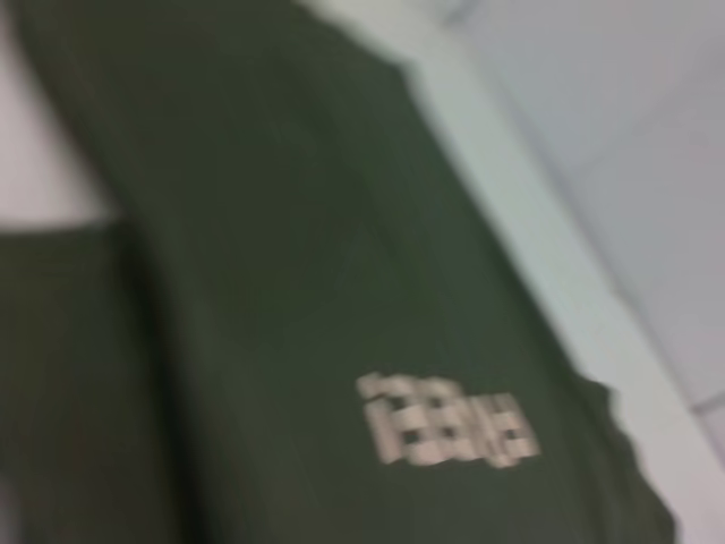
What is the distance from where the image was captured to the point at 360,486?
0.327 m

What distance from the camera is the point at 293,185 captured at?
474 millimetres

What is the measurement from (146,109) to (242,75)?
14.2 centimetres

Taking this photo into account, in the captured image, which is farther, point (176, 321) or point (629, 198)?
point (629, 198)

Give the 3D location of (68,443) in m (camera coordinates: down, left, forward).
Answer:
(0.057, 0.097, 0.236)

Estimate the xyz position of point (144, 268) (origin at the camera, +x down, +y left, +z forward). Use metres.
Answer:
(-0.004, 0.095, 0.312)

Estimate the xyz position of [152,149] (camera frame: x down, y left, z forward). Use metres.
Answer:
(-0.070, 0.111, 0.380)

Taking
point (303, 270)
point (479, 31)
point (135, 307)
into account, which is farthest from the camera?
point (479, 31)

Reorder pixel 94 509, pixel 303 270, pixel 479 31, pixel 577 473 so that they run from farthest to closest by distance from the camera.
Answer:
1. pixel 479 31
2. pixel 577 473
3. pixel 303 270
4. pixel 94 509

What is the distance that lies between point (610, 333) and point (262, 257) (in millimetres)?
586

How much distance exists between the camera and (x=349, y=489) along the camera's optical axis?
32.1cm

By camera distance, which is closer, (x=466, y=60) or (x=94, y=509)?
(x=94, y=509)

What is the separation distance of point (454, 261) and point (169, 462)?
387 millimetres

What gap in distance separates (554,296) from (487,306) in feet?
0.677

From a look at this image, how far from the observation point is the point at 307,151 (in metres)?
0.523

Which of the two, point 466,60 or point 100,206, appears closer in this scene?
point 100,206

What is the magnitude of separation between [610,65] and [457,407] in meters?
0.723

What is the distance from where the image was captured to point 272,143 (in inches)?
19.29

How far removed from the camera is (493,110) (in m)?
1.076

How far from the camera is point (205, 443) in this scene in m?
0.272

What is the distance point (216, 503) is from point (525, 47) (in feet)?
3.199

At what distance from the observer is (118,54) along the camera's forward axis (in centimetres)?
41.3

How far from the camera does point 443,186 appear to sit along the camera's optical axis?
2.327ft
